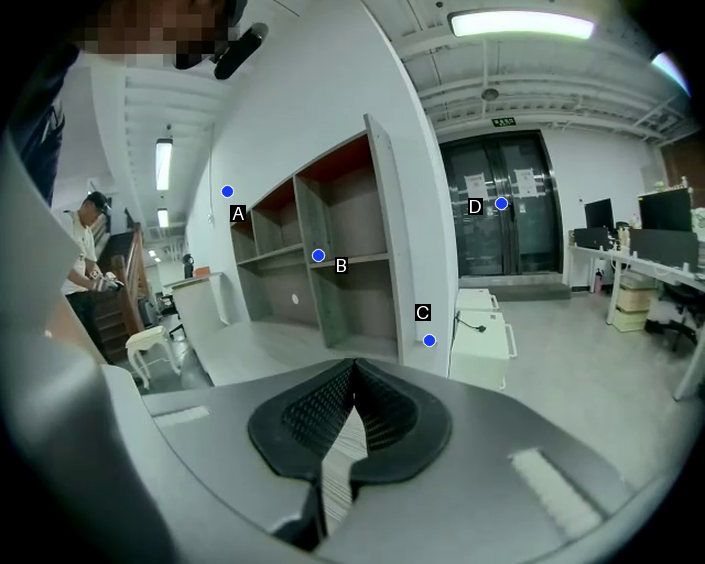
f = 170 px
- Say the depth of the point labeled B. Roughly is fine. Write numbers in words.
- Twenty inches.
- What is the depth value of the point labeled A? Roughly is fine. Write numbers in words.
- Forty inches.
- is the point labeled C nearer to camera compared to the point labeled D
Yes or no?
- Yes.
